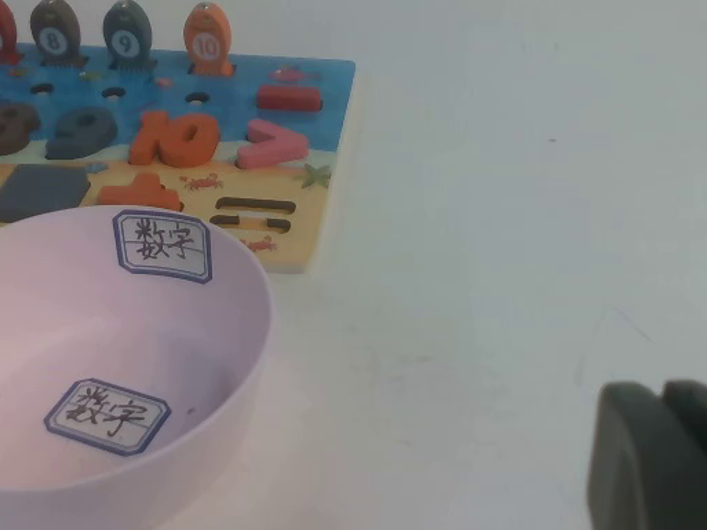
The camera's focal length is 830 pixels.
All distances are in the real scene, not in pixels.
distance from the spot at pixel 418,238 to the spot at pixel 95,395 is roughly 147 millimetres
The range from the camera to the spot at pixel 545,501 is 255 millimetres.
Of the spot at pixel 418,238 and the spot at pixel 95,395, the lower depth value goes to the spot at pixel 95,395.
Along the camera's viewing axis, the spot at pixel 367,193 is 382 millimetres out.
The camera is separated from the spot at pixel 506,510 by 253 millimetres.
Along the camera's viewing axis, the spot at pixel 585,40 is 502 millimetres out.
